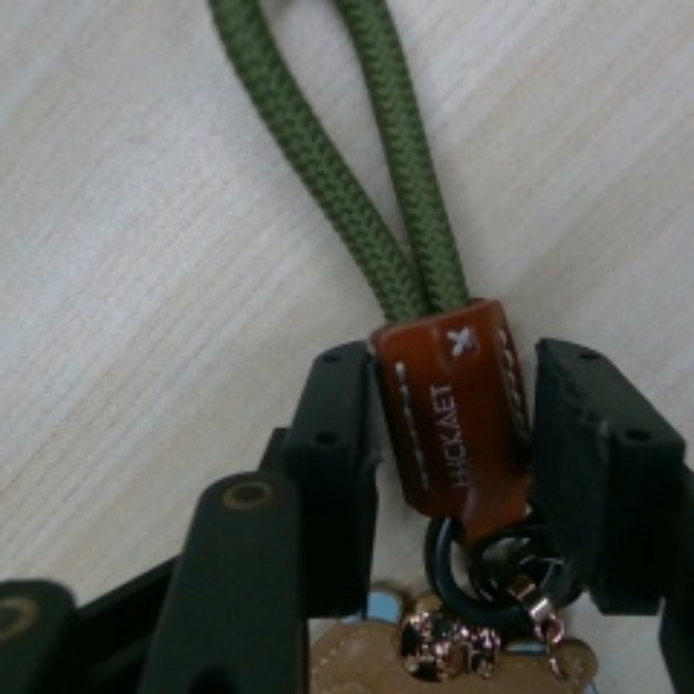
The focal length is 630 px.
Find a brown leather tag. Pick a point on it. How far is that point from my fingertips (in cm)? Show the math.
Where the fingertips would meet: pixel (458, 388), depth ~ 11.4 cm
Brown leather tag: pixel (449, 362), depth ~ 8.7 cm
Ahead = object depth - fingertip depth = 8.7 - 11.4 = -2.7 cm
Right of the fingertips ~ -0.3 cm
Down from the fingertips ~ -0.5 cm
Distance = sqrt(ahead**2 + right**2 + down**2) = sqrt((-2.7)**2 + (-0.3)**2 + (-0.5)**2) = 2.8 cm
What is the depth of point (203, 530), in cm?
6.1
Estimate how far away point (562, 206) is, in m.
0.11
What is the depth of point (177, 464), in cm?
11.8
